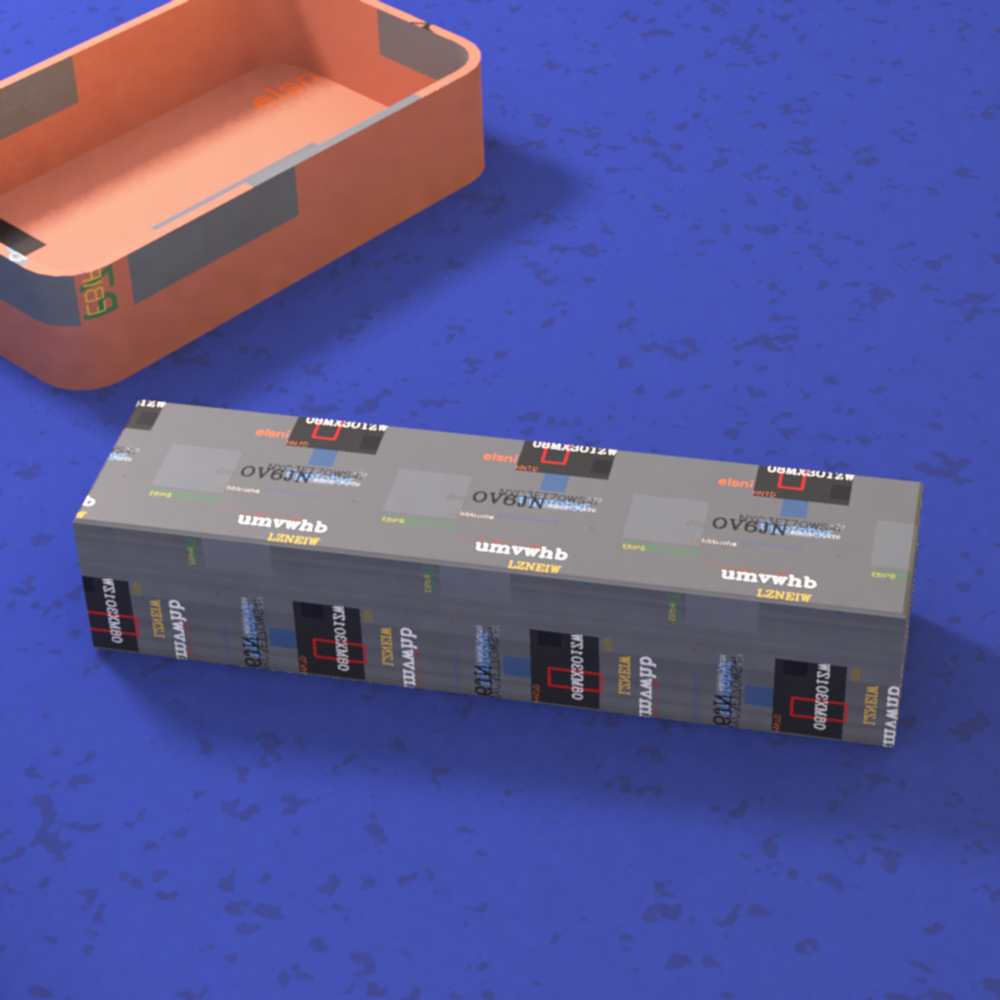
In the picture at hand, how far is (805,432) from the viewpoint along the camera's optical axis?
2.018ft

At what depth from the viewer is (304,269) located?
674 millimetres

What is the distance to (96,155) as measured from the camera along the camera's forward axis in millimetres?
723

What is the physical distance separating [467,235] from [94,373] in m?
0.12

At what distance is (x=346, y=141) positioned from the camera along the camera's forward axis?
0.67m

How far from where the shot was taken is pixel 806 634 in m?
0.51

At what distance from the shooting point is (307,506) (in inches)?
21.17

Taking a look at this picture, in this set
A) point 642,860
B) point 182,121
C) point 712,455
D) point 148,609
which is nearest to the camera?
point 642,860

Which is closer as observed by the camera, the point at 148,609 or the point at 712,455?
the point at 148,609

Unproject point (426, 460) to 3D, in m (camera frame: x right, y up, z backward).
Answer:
(-0.016, 0.009, -0.549)

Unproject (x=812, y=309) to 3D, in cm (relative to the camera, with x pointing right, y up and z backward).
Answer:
(8.1, 4.9, -65.7)

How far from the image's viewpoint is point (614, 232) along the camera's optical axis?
27.11 inches

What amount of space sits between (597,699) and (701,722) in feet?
0.07

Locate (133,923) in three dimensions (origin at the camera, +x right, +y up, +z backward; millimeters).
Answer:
(-72, -83, -496)

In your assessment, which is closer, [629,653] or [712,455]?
[629,653]

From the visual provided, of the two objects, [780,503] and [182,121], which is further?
[182,121]

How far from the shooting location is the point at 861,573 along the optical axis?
0.52 meters

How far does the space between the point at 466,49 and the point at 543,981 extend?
309 mm

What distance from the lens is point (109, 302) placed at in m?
0.62

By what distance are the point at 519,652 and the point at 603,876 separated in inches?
2.17

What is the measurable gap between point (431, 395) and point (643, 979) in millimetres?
196

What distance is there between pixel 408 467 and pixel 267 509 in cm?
3.3

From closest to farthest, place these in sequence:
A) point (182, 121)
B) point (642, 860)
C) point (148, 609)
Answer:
1. point (642, 860)
2. point (148, 609)
3. point (182, 121)
